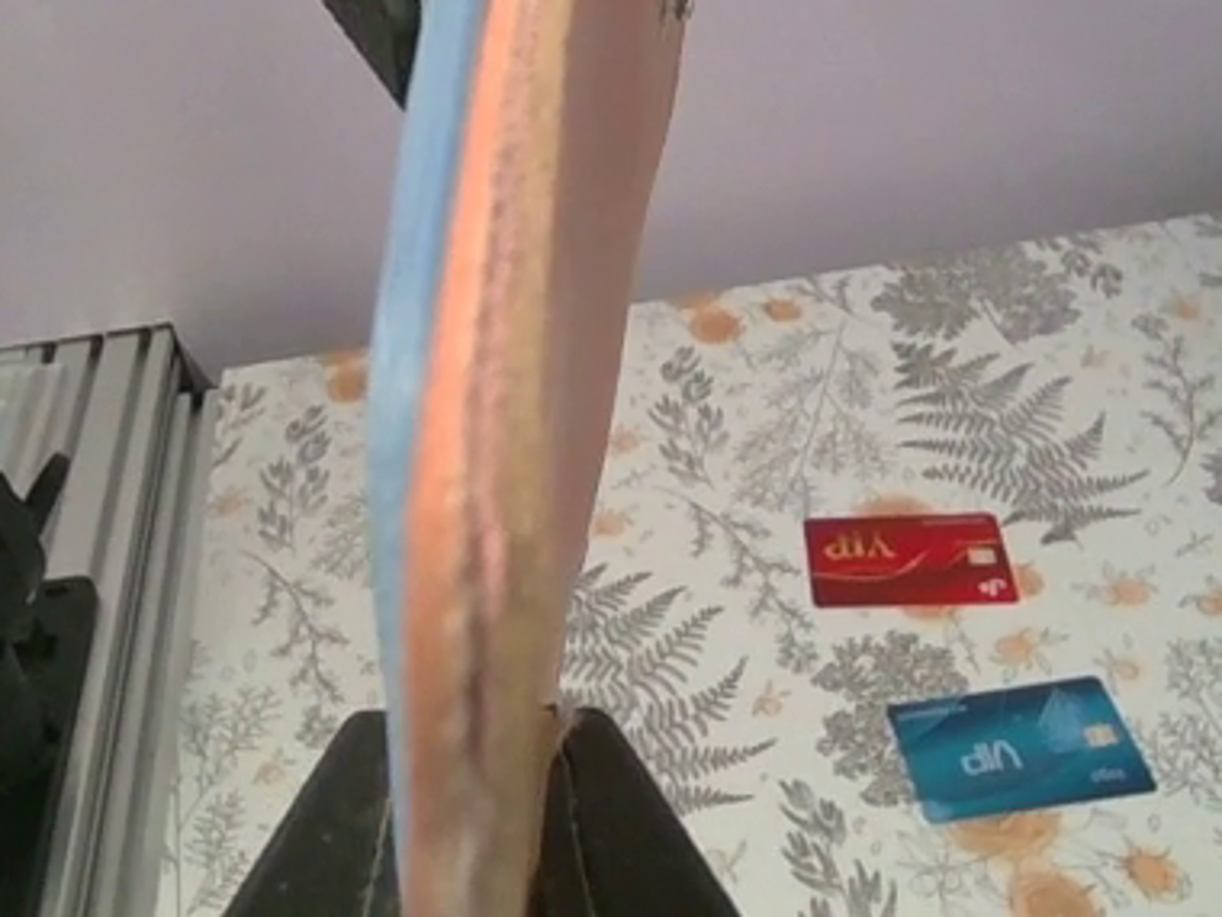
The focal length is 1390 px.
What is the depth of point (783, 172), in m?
0.800
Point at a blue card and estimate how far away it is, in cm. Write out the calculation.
Position in the image: (1017, 748)
Endpoints: (909, 766), (1126, 733)
Span in pixels = √((1126 - 909)² + (766 - 733)²) = 219 px
Physical span ≈ 8.3 cm
Depth = focal length × physical span / span in pixels = 1390 × 8.3 / 219 = 52.7 cm
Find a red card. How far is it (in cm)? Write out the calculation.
Position in the image: (885, 561)
Endpoints: (809, 563), (1009, 557)
Span in pixels = √((1009 - 809)² + (563 - 557)²) = 200 px
Physical span ≈ 8.5 cm
Depth = focal length × physical span / span in pixels = 1390 × 8.5 / 200 = 59.1 cm
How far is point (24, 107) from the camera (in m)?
0.755
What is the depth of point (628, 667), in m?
0.582
